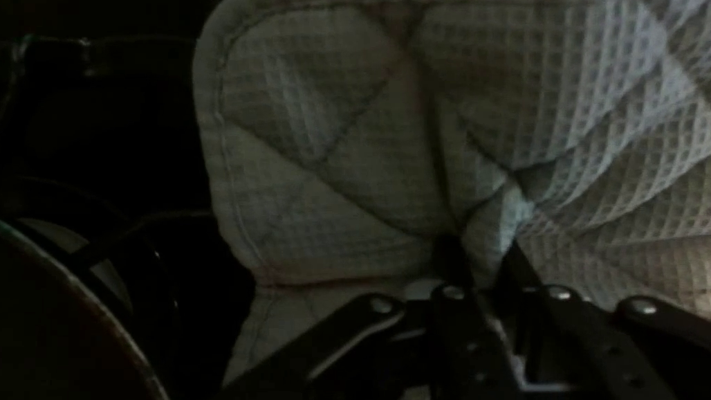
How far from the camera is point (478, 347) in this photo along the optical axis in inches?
3.76

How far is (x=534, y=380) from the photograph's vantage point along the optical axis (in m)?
0.124

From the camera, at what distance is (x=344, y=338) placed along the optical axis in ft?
0.348

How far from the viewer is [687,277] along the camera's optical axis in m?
0.151

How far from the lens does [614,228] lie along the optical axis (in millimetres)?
154

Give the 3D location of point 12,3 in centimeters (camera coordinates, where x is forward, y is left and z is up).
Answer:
(21.1, 13.5, 7.7)

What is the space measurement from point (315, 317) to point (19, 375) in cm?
10.6

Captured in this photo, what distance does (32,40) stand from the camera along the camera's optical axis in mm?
172

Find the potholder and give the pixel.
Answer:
(324,198)

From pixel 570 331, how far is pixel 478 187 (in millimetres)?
53

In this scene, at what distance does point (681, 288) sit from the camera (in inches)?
5.97

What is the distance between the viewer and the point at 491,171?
14.2 centimetres

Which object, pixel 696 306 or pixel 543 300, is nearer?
pixel 543 300

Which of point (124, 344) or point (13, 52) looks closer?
point (124, 344)

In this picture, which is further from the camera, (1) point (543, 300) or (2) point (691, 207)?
(2) point (691, 207)

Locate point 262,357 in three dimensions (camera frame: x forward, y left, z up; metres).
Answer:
(0.163, 0.030, -0.051)

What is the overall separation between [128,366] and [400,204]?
9.3cm

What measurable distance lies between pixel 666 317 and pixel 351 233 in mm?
88
